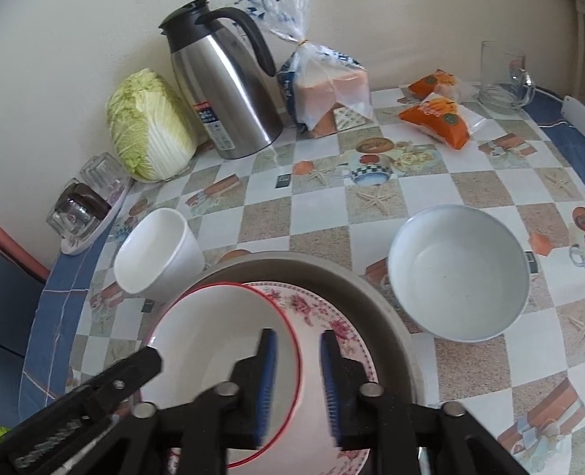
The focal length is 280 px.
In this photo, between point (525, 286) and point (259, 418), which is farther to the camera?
point (525, 286)

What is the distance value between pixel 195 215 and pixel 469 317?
362mm

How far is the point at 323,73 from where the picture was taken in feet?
1.042

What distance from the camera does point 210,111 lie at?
370mm

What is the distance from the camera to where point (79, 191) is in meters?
0.424

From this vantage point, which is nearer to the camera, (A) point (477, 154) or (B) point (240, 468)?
(B) point (240, 468)

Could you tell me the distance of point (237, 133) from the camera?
40.6 centimetres

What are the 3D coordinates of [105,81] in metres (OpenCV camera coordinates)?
(-0.406, -0.356, 0.423)

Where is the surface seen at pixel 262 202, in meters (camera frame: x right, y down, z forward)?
(-0.038, -0.046, 0.352)

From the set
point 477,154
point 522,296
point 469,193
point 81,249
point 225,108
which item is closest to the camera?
point 522,296

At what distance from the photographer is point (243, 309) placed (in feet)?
0.553

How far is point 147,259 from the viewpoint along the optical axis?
33.1cm

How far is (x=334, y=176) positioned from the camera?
0.337 m

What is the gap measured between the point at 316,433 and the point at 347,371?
0.106 m

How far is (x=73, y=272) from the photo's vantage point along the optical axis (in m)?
0.442

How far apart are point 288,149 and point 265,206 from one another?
118 mm

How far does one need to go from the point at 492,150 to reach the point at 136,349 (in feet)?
1.736

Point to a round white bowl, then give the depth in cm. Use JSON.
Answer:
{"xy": [460, 272], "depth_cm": 20.0}
